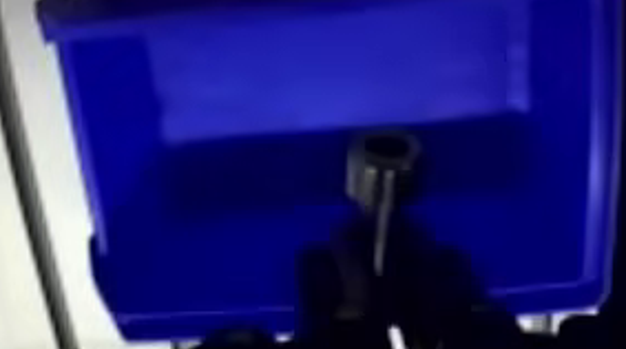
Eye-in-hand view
From the camera, how far is the spot at pixel column 173, row 177 in meters?
0.303 m.
camera to the spot at pixel column 211, row 275 distance pls
(in meters)
0.271 m.
Need to know how much deeper the spot at pixel column 470, row 89 is than the spot at pixel column 574, row 47. (in meters)
0.057 m.
Find the distance between the spot at pixel column 27, row 301 and the camera. (in meters)
0.337 m.
I'd like the distance from the camera to the spot at pixel column 301, row 100. (in meters)
0.300 m.
